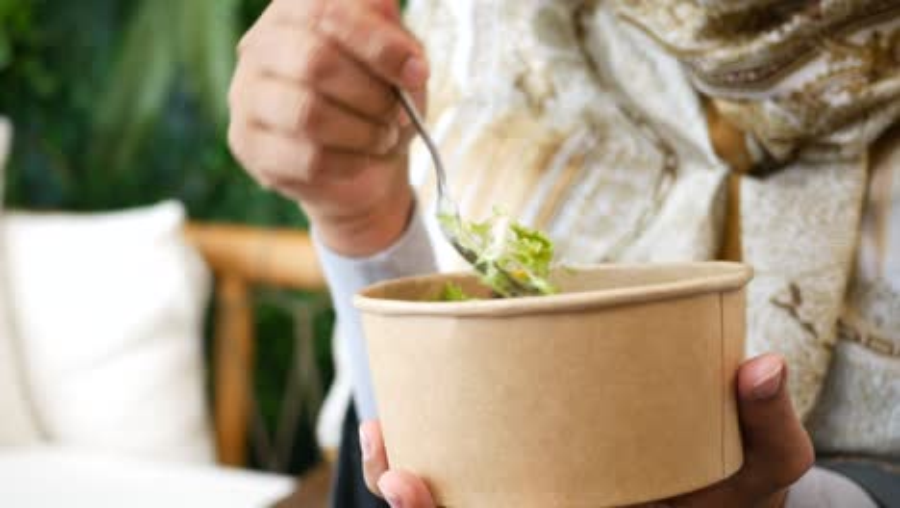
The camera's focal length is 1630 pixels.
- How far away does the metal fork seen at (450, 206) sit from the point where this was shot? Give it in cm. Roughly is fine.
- 70 centimetres
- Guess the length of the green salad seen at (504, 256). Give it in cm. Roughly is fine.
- 5 centimetres
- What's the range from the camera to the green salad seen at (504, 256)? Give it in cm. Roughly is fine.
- 61 centimetres
